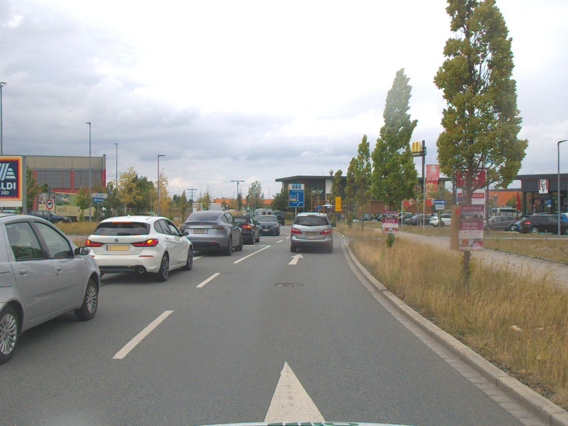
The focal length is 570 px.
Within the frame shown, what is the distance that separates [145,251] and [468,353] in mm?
8013

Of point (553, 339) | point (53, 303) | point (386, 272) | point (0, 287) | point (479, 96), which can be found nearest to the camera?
point (0, 287)

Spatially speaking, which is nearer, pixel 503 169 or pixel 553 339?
pixel 553 339

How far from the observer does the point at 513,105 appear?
1077 centimetres

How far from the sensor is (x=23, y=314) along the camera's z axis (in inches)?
240

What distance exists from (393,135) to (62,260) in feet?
53.9

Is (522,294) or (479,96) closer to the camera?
(522,294)

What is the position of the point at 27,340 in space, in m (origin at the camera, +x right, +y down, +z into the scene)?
(-2.99, 1.42, 6.70)

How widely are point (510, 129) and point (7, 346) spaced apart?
8.94 meters

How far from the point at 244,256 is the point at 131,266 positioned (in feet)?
29.8

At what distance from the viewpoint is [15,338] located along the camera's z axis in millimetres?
5943

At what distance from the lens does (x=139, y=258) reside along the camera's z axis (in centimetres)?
1206

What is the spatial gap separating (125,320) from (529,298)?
21.3 ft

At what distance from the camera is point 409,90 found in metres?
22.2

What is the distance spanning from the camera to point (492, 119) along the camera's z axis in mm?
10756

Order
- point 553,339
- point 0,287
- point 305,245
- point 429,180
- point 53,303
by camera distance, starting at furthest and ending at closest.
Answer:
point 429,180 > point 305,245 > point 53,303 > point 553,339 > point 0,287

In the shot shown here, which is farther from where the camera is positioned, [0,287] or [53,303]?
[53,303]

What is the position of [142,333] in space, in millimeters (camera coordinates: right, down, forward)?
(-1839, 1482, 7431)

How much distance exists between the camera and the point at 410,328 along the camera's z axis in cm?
799

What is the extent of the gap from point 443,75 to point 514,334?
6.06m

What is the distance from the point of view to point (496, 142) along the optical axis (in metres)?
10.7

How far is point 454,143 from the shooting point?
11.0 m

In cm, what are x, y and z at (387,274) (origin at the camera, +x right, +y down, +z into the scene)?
(226, 128, 1254)
